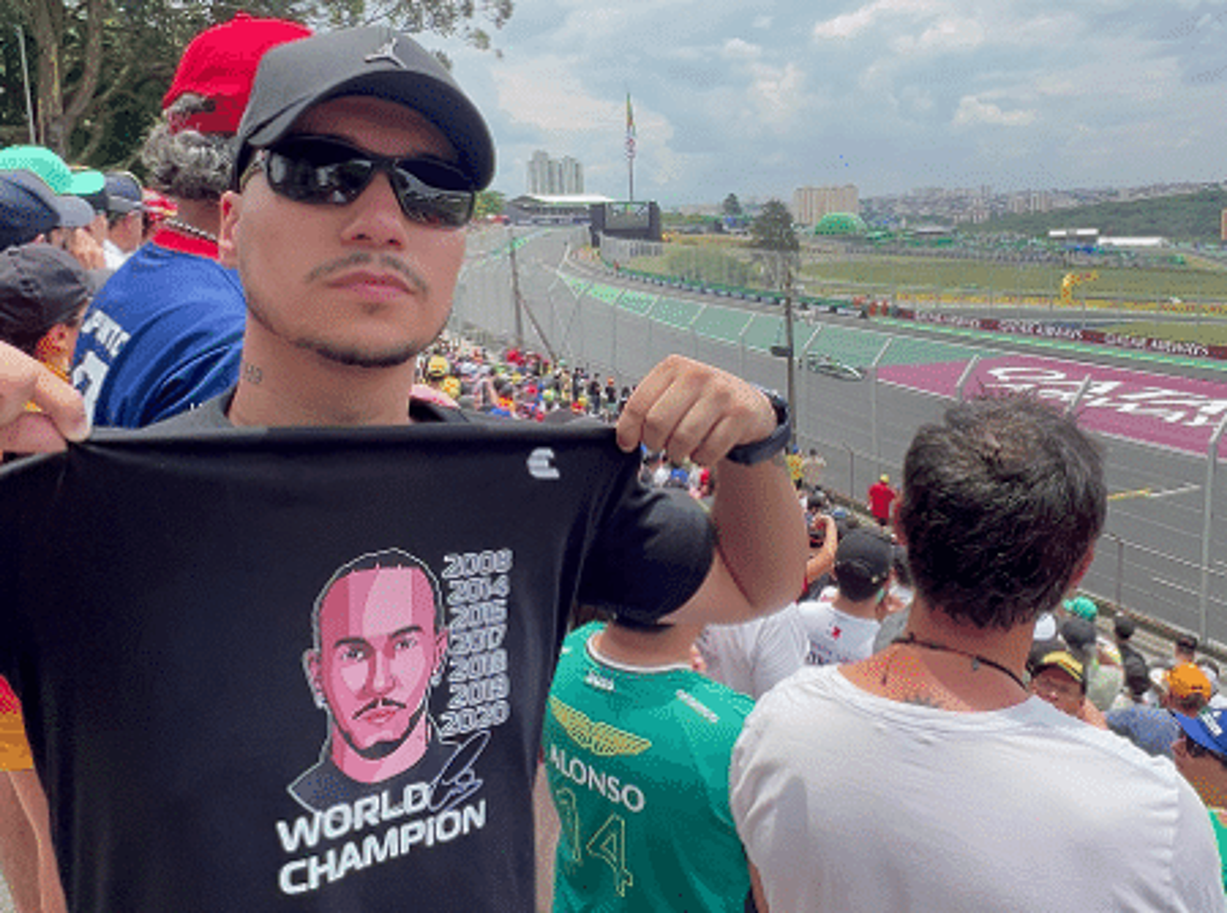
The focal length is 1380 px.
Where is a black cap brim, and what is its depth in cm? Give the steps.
Position in the image: (364, 77)
Opposite edges: (257, 80), (475, 107)
Size in the image = √((475 − 257)² + (107 − 80)²) = 220 px
Real size ≈ 14.6 cm
Depth = focal length × real size / size in the image = 1380 × 14.6 / 220 = 91.6 cm
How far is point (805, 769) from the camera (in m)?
1.176
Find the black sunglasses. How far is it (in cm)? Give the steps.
Position in the image: (355, 175)
Opposite edges: (254, 159), (475, 197)
Size in the image = √((475 − 254)² + (197 − 159)²) = 224 px
Real size ≈ 15.0 cm
Depth = focal length × real size / size in the image = 1380 × 15.0 / 224 = 92.4 cm
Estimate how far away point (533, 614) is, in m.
0.963
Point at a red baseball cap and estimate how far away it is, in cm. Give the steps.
Position in the image: (227, 69)
Opposite edges: (173, 129), (271, 20)
Size in the image = √((271 − 173)² + (129 − 20)²) = 147 px
Real size ≈ 13.2 cm
Depth = focal length × real size / size in the image = 1380 × 13.2 / 147 = 123.9 cm
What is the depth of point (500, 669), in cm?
94.2
